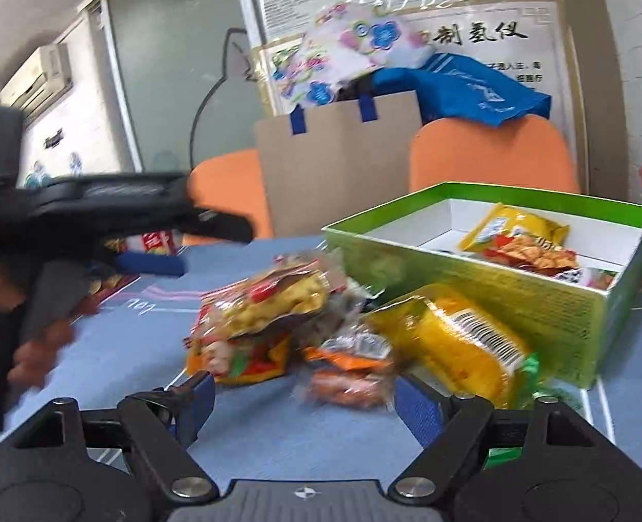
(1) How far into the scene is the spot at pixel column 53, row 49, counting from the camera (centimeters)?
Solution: 131.8 cm
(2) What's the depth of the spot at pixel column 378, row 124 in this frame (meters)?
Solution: 0.831 m
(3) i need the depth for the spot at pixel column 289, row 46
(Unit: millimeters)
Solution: 1006 mm
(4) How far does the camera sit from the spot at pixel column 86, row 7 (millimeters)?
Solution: 1202 mm
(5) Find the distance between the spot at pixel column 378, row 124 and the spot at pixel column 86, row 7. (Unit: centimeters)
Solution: 150.9 cm
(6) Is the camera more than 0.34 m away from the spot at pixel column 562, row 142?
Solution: yes
